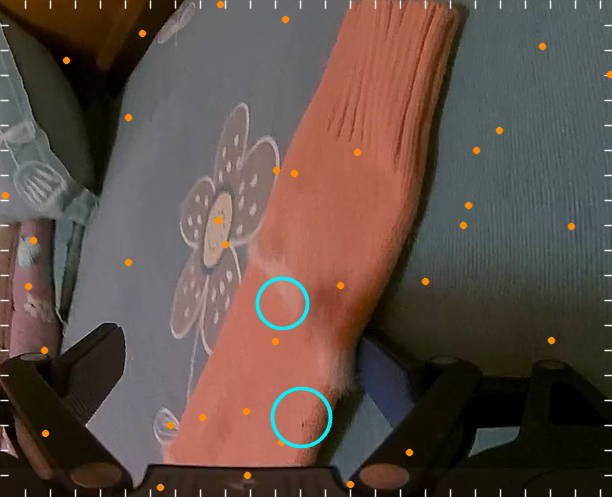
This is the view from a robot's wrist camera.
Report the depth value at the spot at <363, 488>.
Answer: The camera is 58 millimetres from the spot at <363, 488>.
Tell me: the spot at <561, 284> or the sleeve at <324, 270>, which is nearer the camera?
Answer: The spot at <561, 284> is the nearer one.
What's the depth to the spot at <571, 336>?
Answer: The depth is 103 millimetres.
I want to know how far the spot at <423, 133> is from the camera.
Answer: Estimated at 156 millimetres.
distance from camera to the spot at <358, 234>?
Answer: Its depth is about 170 millimetres.
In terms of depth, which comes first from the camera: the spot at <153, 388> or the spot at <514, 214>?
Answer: The spot at <514, 214> is closer.
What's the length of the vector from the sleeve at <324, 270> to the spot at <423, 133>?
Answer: ~61 millimetres
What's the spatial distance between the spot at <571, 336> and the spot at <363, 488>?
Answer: About 72 millimetres, straight-line.
